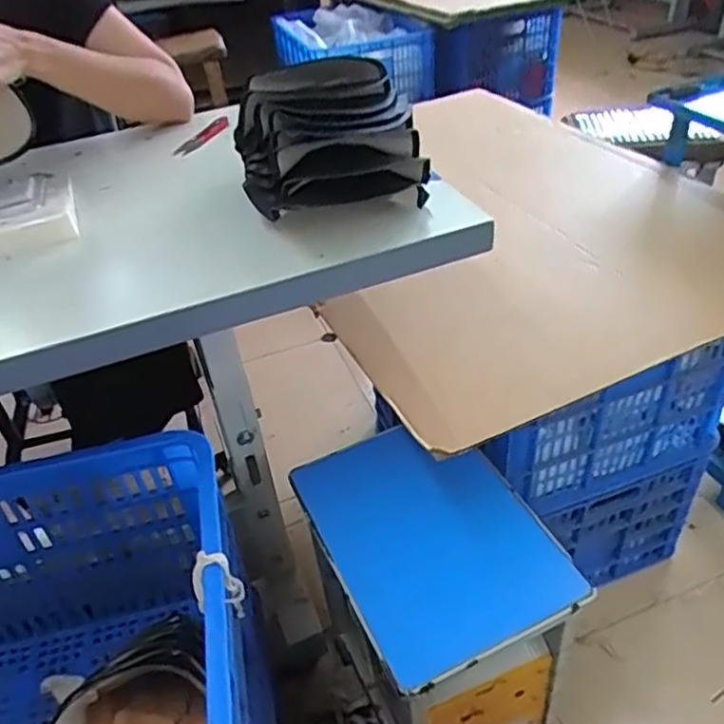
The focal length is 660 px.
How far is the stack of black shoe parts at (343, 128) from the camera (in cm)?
70.2
